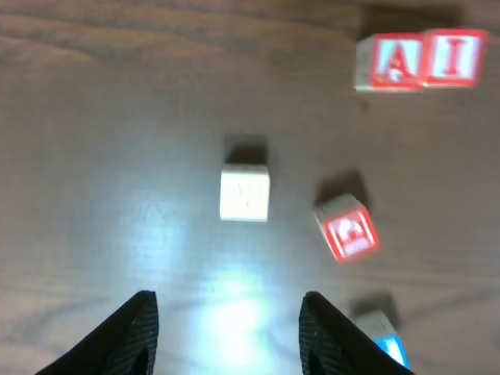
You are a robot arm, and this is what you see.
Q1. Side offset from my fingertips to the cube at (455, 47)?
A1. I'd say 13.0 cm to the right.

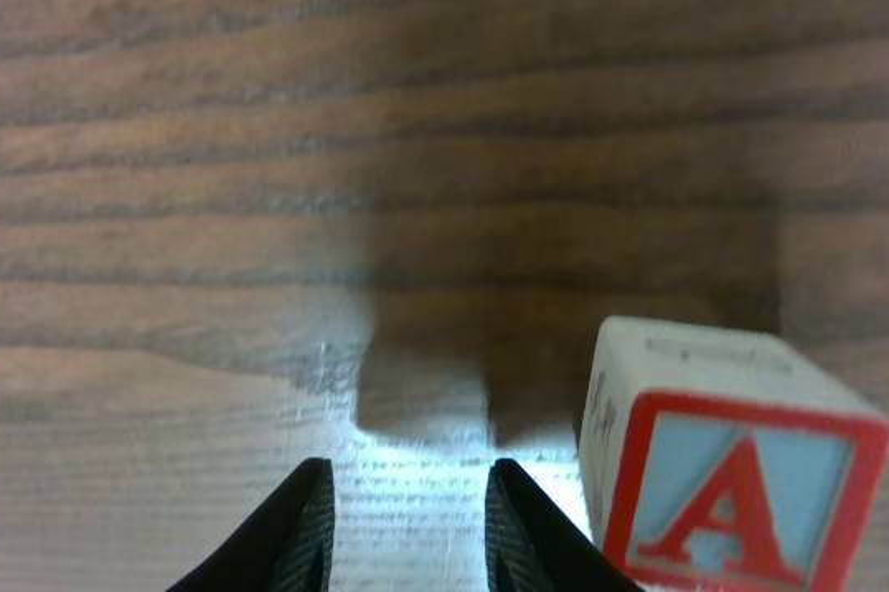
Q2. Side offset from my fingertips to the block?
A2. I'd say 4.3 cm to the right.

